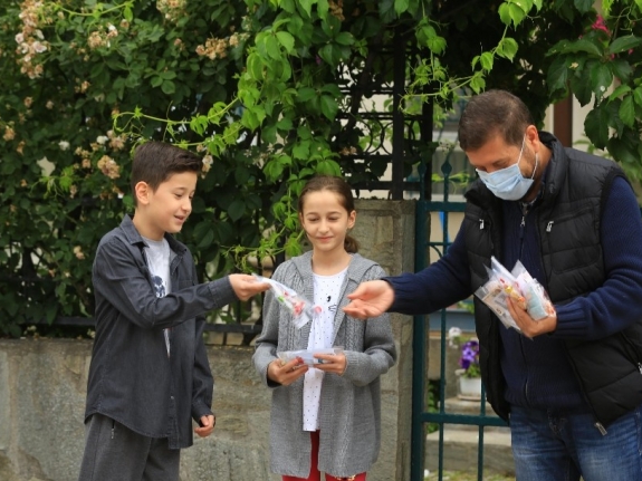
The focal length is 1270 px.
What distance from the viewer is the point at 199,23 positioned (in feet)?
17.7

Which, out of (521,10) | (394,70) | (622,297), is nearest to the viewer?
(622,297)

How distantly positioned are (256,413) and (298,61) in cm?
154

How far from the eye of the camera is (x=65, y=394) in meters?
5.75

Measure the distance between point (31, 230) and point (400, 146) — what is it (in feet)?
5.75

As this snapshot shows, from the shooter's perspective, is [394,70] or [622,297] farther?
[394,70]

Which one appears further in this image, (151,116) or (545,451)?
(151,116)

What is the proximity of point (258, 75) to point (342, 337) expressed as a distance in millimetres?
1047

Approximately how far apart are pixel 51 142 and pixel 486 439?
349 centimetres

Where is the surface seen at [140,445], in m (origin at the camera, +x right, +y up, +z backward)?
(-0.60, -0.68, -4.24)

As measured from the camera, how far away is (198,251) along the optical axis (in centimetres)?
555

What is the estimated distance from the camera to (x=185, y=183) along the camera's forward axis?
4.25m

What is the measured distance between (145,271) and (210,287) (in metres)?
0.24

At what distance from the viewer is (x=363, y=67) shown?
5467mm

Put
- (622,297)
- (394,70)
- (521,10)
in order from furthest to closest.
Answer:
(394,70) > (521,10) > (622,297)

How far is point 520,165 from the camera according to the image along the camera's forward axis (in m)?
3.58

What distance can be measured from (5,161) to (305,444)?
7.11ft

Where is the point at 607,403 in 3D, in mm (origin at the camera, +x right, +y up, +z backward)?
(798, -453, -3521)

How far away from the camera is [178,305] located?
4.07 metres

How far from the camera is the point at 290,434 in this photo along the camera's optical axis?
14.6ft

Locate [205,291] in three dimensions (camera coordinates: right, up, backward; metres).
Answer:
(-0.37, -0.17, -4.09)

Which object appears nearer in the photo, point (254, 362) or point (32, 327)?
point (254, 362)

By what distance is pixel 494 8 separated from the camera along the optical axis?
17.4ft
